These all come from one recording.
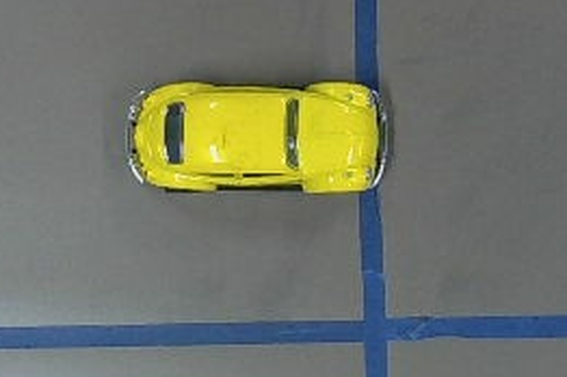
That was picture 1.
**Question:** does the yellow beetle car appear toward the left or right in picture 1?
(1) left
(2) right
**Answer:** (1)

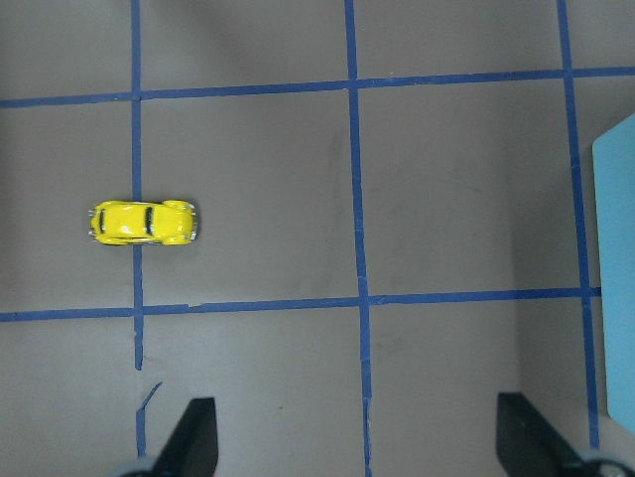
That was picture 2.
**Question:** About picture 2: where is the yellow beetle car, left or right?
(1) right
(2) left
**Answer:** (2)

